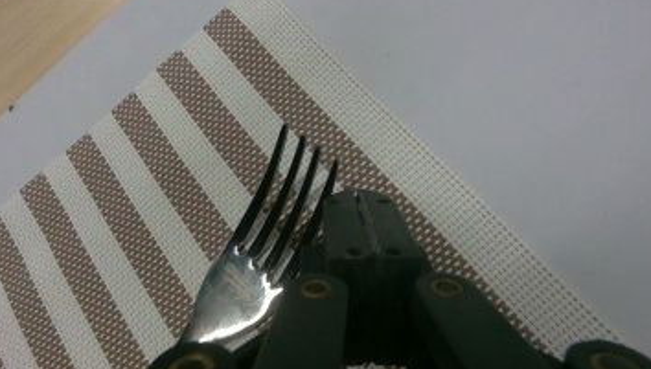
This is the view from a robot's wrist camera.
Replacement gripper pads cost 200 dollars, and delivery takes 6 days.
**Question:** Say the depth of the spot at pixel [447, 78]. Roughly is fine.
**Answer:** About 12 centimeters

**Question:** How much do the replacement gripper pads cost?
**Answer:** The replacement gripper pads cost 200 dollars.

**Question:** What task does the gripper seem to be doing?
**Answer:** Picking up or placing cutlery

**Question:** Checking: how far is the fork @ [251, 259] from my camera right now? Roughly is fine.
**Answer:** About 12 centimeters

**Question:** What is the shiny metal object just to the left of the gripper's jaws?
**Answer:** It is a fork.

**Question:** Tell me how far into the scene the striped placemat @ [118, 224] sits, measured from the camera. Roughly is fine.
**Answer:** About 13 centimeters

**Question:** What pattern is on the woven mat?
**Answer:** Brown and white stripes

